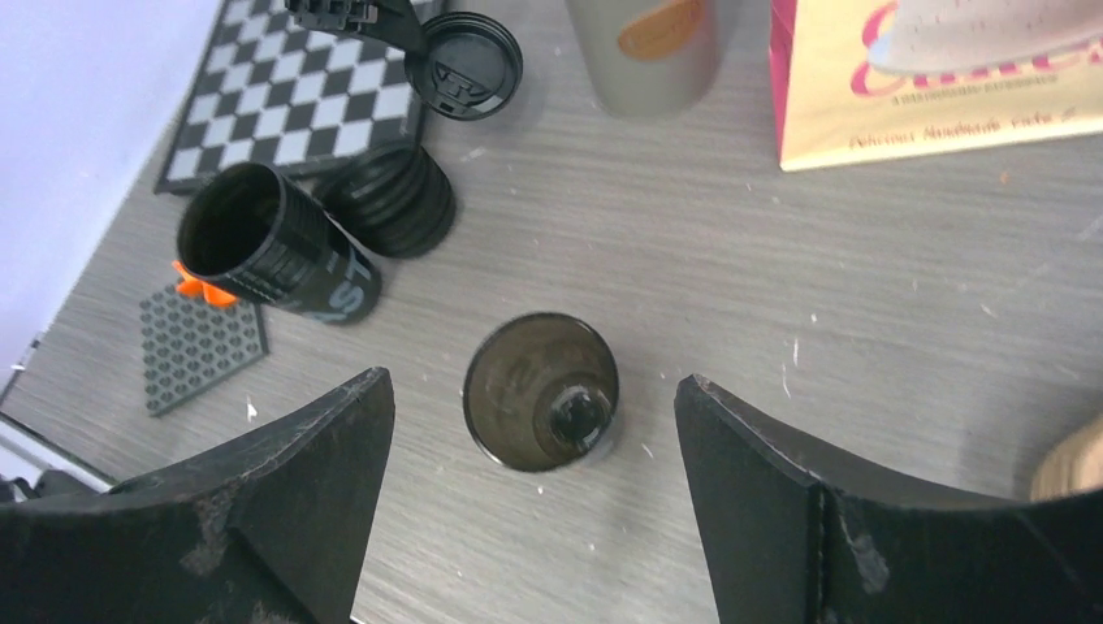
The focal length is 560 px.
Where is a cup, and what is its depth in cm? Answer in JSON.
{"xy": [301, 256], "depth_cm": 37.5}
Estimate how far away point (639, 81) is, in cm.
41.4
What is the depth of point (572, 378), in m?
0.380
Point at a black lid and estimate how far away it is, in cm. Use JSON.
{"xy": [465, 77], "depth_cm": 44.1}
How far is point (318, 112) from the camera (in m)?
0.552
